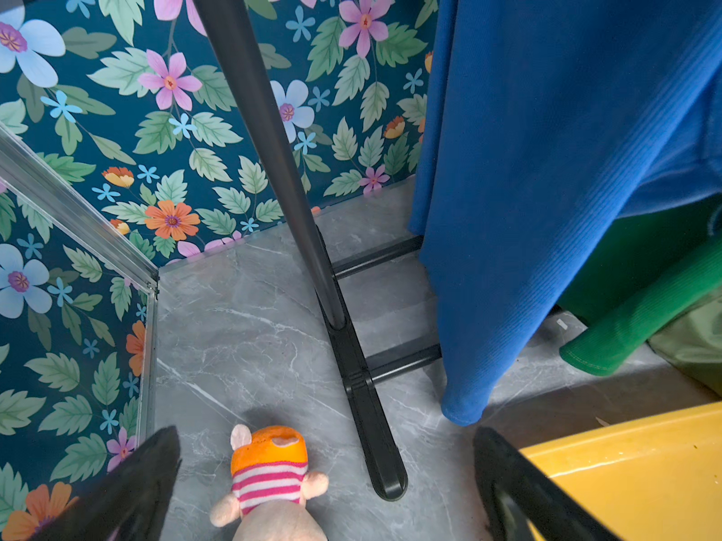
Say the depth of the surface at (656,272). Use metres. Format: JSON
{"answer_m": 0.26}
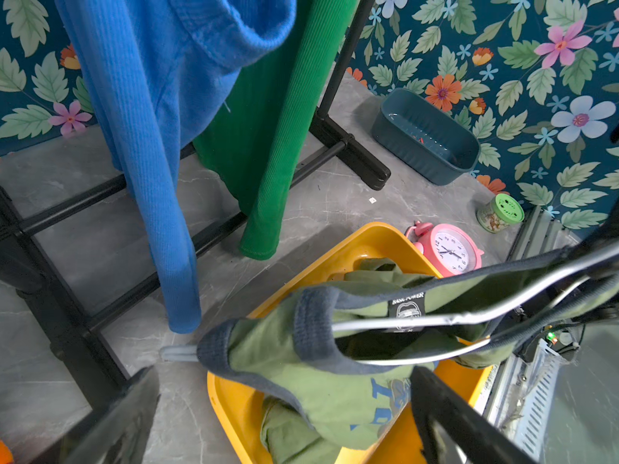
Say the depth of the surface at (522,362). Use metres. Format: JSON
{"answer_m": 0.48}
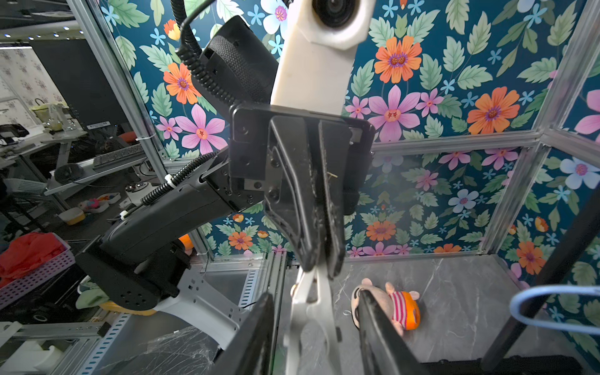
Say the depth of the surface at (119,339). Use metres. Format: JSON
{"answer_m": 0.60}
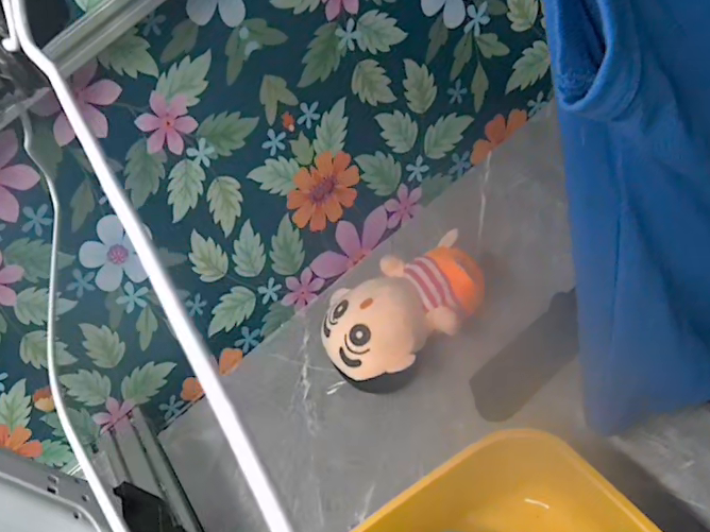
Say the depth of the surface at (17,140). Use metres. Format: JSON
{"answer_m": 0.72}
